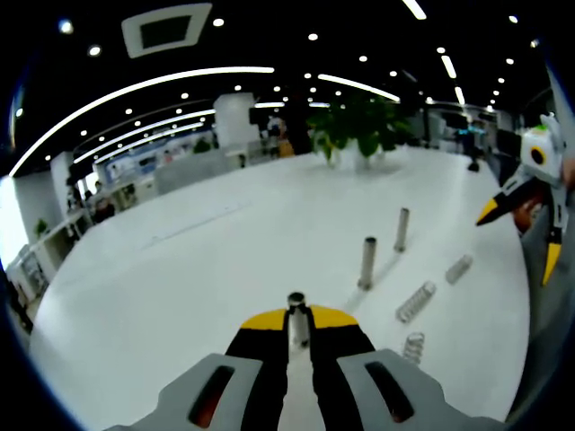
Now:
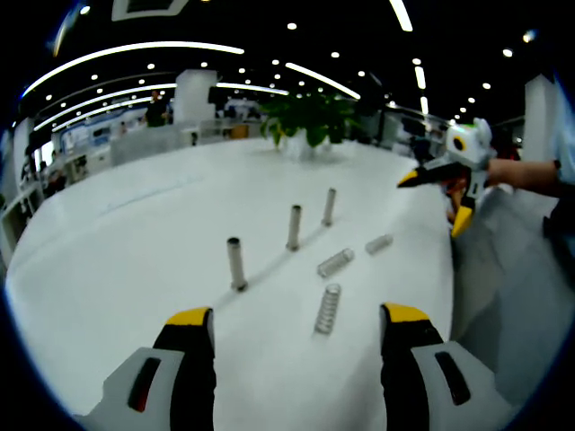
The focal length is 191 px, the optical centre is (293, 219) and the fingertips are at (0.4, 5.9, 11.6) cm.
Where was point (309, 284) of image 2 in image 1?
[388, 332]
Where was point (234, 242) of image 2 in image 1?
[298, 299]
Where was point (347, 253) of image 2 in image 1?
[428, 288]
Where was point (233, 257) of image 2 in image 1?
[295, 313]
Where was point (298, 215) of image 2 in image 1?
[372, 250]
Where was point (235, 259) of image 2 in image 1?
[299, 316]
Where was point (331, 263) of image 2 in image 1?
[412, 303]
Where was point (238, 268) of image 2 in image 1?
[301, 325]
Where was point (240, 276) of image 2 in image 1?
[304, 332]
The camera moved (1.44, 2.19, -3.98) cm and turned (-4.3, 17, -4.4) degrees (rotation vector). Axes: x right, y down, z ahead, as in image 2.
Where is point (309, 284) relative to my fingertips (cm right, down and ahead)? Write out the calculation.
Same point in image 1: (388, 332)
Lens distortion: too large to triangulate
Depth by eye ≈ 19.0 cm
Right of the camera ≈ 1.7 cm
Down from the camera ≈ 6.7 cm
From the fingertips = (right, down, depth) - fingertips = (1.7, 6.7, 19.0) - (0.4, 5.9, 11.6) = (1.3, 0.8, 7.4) cm
Is that point where the fingertips would close? no
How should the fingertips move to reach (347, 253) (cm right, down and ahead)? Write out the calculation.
Same point in image 1: (428, 288)
Lens distortion: too large to triangulate
Depth by eye ≈ 22.3 cm
Right of the camera ≈ 6.6 cm
Down from the camera ≈ 4.1 cm
From the fingertips = (right, down, depth) - fingertips = (6.6, 4.1, 22.3) - (0.4, 5.9, 11.6) = (6.2, -1.8, 10.7) cm
Is that point where the fingertips would close? no
